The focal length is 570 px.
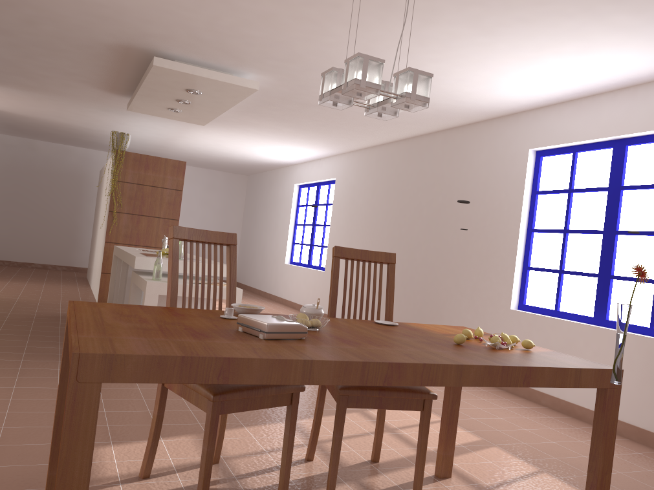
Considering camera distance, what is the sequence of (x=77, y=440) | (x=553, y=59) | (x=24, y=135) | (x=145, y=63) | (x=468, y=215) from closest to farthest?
(x=77, y=440) → (x=553, y=59) → (x=145, y=63) → (x=468, y=215) → (x=24, y=135)

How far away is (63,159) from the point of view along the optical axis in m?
11.4

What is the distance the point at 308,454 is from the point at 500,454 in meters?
1.18

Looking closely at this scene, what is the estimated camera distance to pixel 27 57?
540 cm

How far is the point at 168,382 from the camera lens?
137 cm

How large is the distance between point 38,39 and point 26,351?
2571 mm

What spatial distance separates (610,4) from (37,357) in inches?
171

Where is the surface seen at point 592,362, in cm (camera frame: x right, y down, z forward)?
(98, 43, 211)

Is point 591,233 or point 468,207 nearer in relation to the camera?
point 591,233

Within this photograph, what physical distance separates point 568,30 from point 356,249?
1.89 m

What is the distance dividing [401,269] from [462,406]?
2.68 m

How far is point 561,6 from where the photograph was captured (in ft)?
10.2

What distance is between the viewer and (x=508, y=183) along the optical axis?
529cm

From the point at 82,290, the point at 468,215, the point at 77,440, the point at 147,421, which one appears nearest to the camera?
the point at 77,440

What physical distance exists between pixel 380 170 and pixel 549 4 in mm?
4419

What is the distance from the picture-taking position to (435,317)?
606 cm

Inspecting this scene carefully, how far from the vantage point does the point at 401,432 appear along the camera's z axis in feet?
11.3

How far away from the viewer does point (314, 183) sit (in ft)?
31.8

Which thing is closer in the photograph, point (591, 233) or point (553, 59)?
point (553, 59)

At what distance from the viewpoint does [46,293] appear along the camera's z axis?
775 centimetres

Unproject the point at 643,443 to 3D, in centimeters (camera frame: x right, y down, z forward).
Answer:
(211, 132, 382)

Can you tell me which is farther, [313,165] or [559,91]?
[313,165]

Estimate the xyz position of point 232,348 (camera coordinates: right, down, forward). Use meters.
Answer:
(-0.25, 0.28, 1.55)
